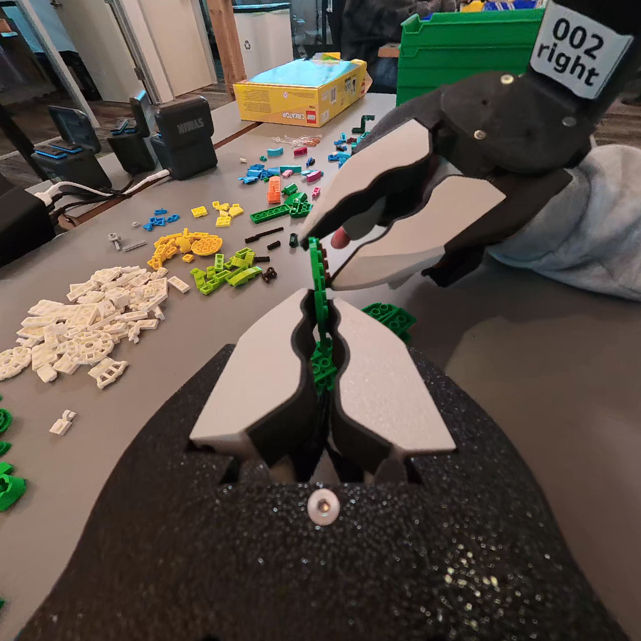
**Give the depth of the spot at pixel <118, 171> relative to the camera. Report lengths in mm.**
Seen from the camera, the spot at pixel <118, 171> lies at a depth of 433 mm.

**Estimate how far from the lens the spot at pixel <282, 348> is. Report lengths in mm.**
The spot at pixel <282, 348> lies at roughly 92 mm from the camera.

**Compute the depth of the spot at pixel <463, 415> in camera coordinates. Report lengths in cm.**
The spot at pixel <463, 415> sits 7.1 cm from the camera.

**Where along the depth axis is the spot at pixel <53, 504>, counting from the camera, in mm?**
The spot at pixel <53, 504> lies at roughly 146 mm from the camera.

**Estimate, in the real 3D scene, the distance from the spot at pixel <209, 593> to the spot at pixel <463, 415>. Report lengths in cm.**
The Euclidean distance from the spot at pixel <209, 593> to the spot at pixel <463, 415> measures 6.4 cm.

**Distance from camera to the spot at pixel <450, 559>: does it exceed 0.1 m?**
No.

